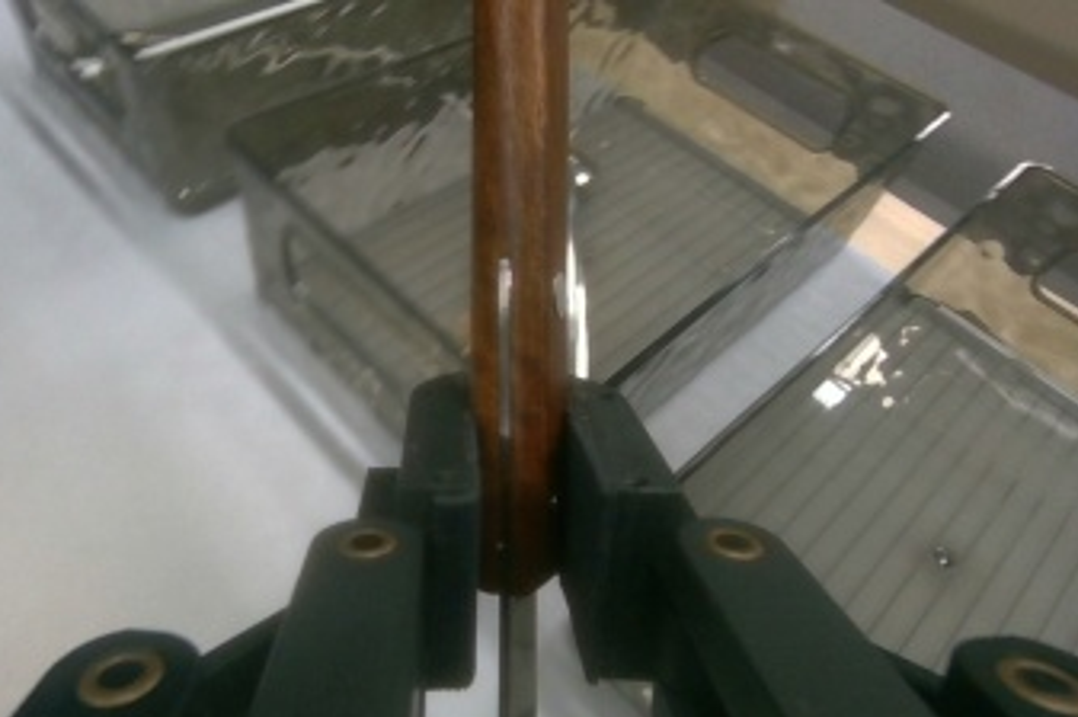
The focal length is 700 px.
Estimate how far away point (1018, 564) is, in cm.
25.7
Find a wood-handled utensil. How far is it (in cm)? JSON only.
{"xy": [516, 241], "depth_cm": 8.7}
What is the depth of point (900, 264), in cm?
34.8
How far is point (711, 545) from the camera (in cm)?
6.8
